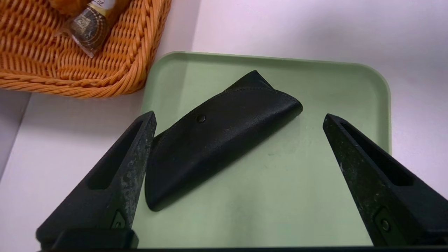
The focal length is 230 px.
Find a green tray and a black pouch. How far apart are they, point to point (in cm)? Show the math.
Green tray: pixel (275, 201), depth ≈ 23.1 cm
Black pouch: pixel (232, 121), depth ≈ 21.7 cm
Offset across the image ≈ 9.3 cm
Depth offset = 23.1 - 21.7 = 1.4 cm
Total distance = sqrt(offset across the image^2 + depth offset^2) = sqrt(9.3^2 + 1.4^2) = 9.4 cm
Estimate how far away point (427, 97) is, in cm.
23.7
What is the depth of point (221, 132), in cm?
21.5
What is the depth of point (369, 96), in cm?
24.4
